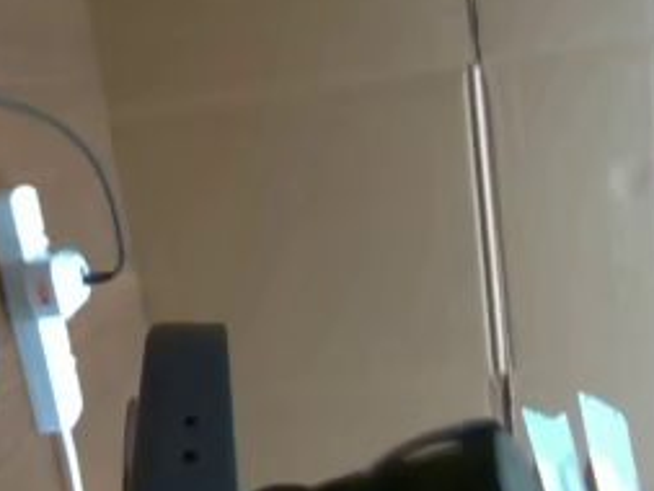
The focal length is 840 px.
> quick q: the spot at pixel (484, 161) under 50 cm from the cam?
no
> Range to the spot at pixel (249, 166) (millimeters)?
Somewhere near 1026 mm.
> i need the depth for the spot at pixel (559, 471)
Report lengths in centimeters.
Around 109.0 cm.
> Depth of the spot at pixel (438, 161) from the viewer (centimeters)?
That's 102.1 cm.
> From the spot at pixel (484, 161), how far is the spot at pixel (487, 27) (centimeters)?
It comes to 15.0 cm.
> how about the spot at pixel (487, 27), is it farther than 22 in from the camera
yes
